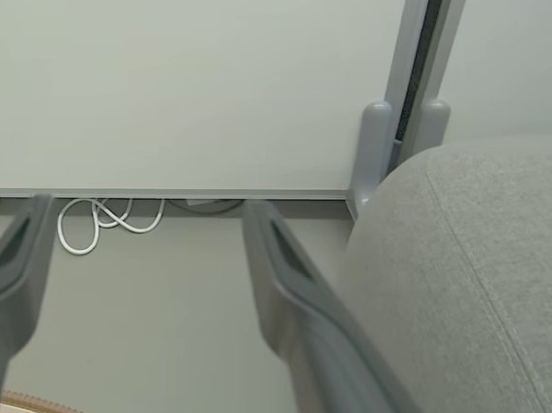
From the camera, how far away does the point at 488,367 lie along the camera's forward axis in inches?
11.52

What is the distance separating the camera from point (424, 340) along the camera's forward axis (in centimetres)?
34.0

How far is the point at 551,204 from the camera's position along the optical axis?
1.199 ft

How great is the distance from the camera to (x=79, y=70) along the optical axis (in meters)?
0.641

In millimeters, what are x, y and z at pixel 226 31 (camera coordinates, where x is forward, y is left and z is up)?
(636, 65, 238)

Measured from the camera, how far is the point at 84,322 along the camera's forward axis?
65.5 cm

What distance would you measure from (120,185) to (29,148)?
16.5cm

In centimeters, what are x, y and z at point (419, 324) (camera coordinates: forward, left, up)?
(35.0, -9.2, -7.8)

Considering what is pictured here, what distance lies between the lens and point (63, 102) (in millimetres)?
669

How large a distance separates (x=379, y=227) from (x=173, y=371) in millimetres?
344

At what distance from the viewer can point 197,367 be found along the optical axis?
626 mm

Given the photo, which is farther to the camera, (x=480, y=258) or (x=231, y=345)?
(x=231, y=345)

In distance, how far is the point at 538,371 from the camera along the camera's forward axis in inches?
10.86

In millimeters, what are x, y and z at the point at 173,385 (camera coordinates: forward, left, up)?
(601, 130, -230)

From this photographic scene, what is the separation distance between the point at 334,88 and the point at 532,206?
1.287 ft

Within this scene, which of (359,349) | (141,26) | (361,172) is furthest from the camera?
(361,172)

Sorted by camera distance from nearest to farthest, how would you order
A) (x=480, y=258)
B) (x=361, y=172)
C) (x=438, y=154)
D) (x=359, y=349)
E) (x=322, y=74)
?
1. (x=359, y=349)
2. (x=480, y=258)
3. (x=438, y=154)
4. (x=322, y=74)
5. (x=361, y=172)

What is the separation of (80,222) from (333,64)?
0.505m

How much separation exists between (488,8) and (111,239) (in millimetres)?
642

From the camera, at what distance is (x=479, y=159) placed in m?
0.426

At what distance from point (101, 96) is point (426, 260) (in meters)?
0.511

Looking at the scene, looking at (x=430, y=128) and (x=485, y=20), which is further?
(x=430, y=128)

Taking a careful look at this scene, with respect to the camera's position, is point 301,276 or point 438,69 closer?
point 301,276
